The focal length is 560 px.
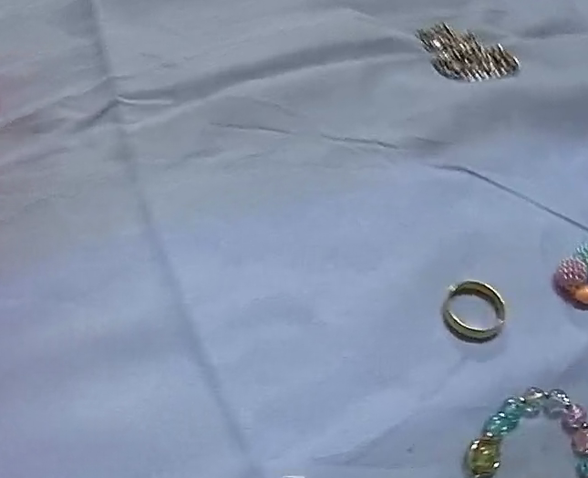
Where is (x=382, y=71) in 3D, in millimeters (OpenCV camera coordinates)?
(44, -92, 294)

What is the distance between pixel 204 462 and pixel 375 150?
155 mm

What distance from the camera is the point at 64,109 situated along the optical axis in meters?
0.270

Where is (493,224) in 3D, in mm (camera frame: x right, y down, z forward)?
(83, -7, 227)

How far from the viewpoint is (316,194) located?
23.4cm

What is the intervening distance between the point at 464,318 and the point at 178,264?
0.108 metres

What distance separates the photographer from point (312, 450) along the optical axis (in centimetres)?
16.4

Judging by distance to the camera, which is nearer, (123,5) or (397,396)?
(397,396)

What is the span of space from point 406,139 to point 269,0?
0.486 ft

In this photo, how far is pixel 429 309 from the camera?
19.9 cm

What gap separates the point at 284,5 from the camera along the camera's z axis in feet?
1.091

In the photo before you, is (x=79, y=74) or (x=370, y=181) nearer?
(x=370, y=181)

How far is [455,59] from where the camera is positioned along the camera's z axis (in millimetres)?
310

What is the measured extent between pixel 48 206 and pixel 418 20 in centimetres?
24.1

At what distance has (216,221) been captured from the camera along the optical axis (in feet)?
0.735

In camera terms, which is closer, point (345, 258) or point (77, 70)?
point (345, 258)

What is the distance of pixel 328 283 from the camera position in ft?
0.675

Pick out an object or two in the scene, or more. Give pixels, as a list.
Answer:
- glass-bead bracelet [484, 456]
- silver ring [473, 309]
